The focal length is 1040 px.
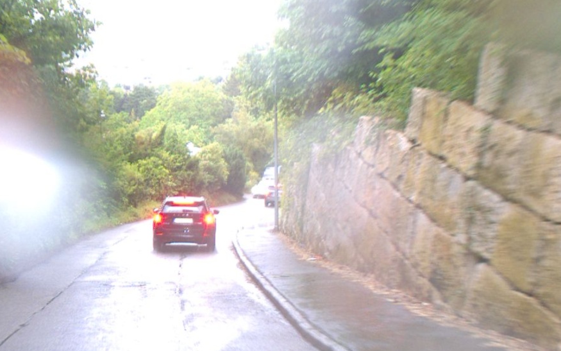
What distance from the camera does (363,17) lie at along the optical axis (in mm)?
26836

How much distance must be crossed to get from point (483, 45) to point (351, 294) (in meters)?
4.15

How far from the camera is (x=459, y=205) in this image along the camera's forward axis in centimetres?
1248

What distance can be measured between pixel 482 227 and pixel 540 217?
1.45m

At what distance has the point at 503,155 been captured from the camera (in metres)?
10.9

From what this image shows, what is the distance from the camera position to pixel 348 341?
33.6ft

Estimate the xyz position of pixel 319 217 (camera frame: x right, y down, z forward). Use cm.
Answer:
(91, 94, 2479)

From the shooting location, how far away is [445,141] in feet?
43.6

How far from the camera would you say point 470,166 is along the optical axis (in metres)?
12.1

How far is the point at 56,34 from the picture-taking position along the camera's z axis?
25578mm

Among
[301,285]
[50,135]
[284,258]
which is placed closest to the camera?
[301,285]

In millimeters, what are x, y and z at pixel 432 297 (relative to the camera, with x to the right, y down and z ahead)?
(1862, 1443, 13112)

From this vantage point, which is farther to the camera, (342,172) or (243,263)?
(243,263)

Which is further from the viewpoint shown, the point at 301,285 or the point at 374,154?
the point at 374,154

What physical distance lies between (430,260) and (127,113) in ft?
136

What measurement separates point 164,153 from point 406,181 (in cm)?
4722

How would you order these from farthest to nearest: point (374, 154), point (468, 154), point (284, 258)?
point (284, 258) → point (374, 154) → point (468, 154)

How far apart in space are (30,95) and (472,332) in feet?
56.4

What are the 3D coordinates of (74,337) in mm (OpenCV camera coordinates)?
(-2267, 1706, 11231)

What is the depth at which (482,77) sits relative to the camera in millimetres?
12740

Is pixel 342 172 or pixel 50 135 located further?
pixel 50 135

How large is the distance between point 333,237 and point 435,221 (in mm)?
8487

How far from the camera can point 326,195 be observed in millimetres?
23592
